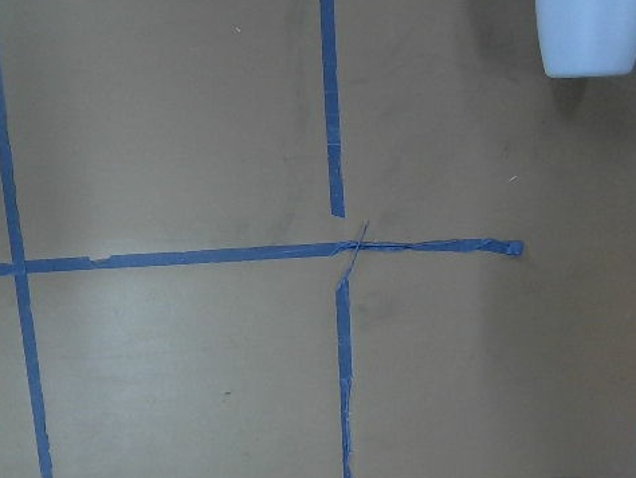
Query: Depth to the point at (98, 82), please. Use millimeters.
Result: 454 mm
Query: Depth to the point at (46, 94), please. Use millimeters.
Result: 455 mm
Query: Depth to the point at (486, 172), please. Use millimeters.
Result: 460 mm
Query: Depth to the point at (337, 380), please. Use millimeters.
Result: 479 mm
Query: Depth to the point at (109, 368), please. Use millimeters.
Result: 478 mm
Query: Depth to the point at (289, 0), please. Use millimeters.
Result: 447 mm
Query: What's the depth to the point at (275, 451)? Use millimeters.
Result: 485 mm
